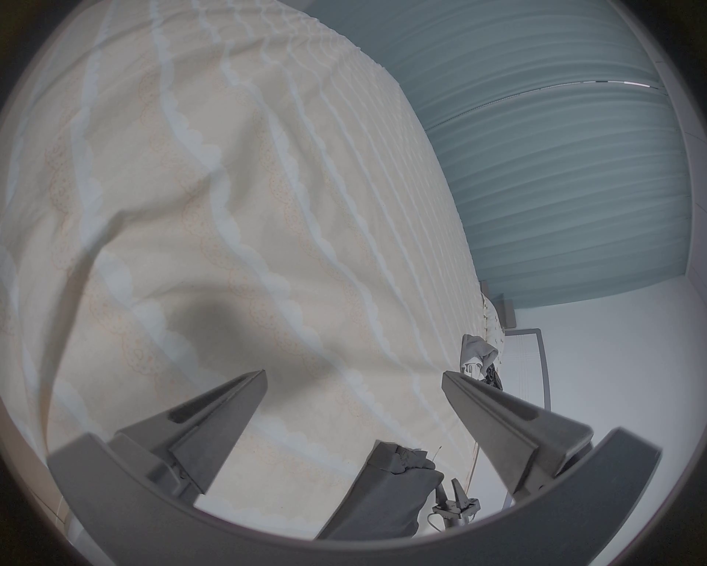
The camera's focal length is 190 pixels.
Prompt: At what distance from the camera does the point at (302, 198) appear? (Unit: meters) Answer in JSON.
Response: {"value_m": 0.165}

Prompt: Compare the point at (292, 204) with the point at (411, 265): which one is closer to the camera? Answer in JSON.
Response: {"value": "point at (292, 204)"}

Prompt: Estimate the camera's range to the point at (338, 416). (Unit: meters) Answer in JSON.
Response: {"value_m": 0.160}

